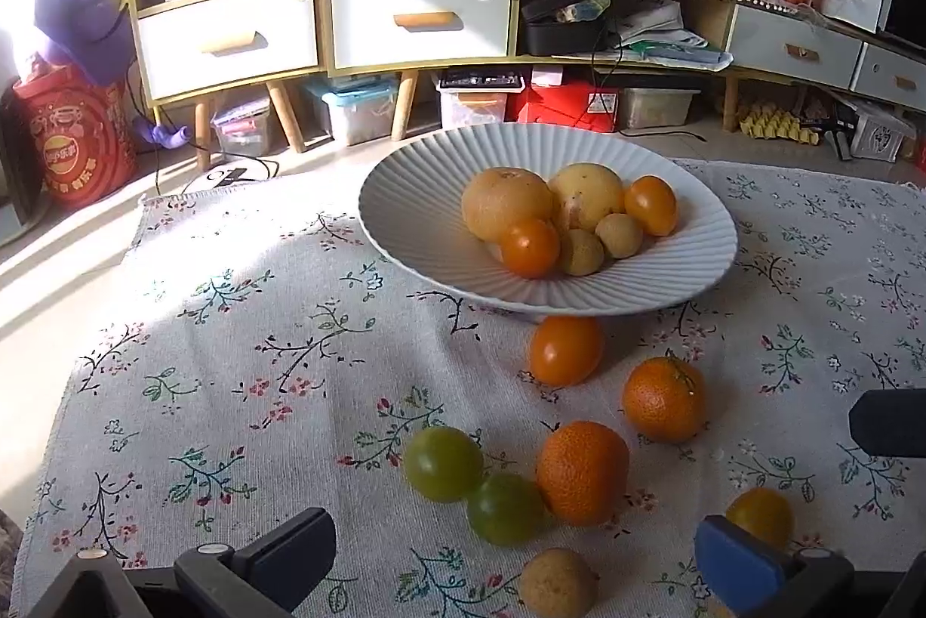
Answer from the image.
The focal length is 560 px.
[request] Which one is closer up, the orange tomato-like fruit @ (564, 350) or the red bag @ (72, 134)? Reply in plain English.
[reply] Weighing the orange tomato-like fruit @ (564, 350) against the red bag @ (72, 134) for camera distance, the nearer is the orange tomato-like fruit.
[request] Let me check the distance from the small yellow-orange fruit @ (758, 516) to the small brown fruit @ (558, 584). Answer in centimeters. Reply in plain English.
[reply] The vector from the small yellow-orange fruit @ (758, 516) to the small brown fruit @ (558, 584) has a length of 7.9 cm.
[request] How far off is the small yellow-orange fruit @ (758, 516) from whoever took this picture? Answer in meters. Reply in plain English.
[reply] Seen from the camera, the small yellow-orange fruit @ (758, 516) lies at a depth of 0.189 m.
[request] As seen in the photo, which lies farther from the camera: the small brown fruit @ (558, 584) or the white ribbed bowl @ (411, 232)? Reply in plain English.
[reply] Between the small brown fruit @ (558, 584) and the white ribbed bowl @ (411, 232), the object deeper in the scene is the white ribbed bowl.
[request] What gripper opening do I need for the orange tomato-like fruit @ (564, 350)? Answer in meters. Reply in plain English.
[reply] Edge to edge, the orange tomato-like fruit @ (564, 350) spans 0.033 m.
